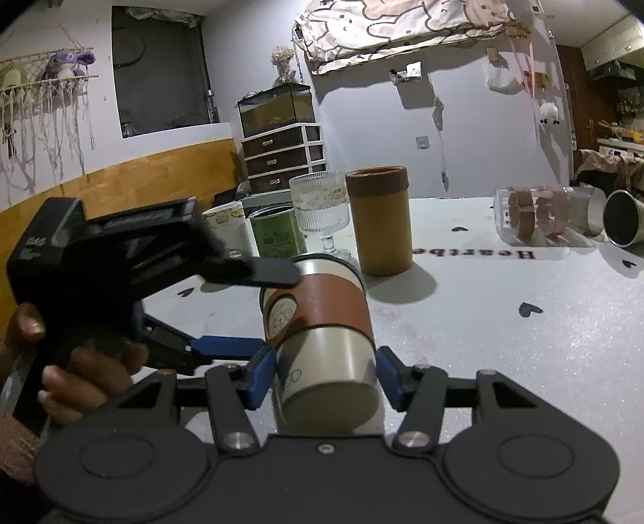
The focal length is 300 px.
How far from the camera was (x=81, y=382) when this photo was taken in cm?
10.3

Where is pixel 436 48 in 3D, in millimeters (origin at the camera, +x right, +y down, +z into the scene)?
(448, -963, 910)

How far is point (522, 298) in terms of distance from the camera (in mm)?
249

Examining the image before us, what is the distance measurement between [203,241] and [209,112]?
68.88 inches

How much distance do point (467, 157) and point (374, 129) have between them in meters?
0.431

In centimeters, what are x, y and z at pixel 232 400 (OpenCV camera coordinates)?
(-2.5, 3.2, 7.2)

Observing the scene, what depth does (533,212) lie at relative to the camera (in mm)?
340

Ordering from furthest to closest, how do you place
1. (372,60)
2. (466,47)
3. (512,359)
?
(372,60) → (466,47) → (512,359)

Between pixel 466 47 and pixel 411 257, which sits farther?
pixel 466 47

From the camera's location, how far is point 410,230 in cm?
34.4

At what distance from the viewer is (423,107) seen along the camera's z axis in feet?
3.523

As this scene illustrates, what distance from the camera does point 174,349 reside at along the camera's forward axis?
181 mm

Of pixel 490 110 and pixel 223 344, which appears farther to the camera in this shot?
pixel 490 110

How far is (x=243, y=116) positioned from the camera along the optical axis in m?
1.251

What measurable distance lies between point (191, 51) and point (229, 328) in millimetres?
1827

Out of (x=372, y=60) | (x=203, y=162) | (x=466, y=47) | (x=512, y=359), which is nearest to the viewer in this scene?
(x=512, y=359)

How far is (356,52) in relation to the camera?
1026mm

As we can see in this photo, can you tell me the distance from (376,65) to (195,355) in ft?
4.422

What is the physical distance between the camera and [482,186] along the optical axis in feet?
3.678

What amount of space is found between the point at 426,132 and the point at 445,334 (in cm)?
116.5

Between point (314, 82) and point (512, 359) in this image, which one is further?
point (314, 82)

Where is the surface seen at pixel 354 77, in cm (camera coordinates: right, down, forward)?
(11.5, -90.9, 112.7)

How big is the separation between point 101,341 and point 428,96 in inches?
52.54
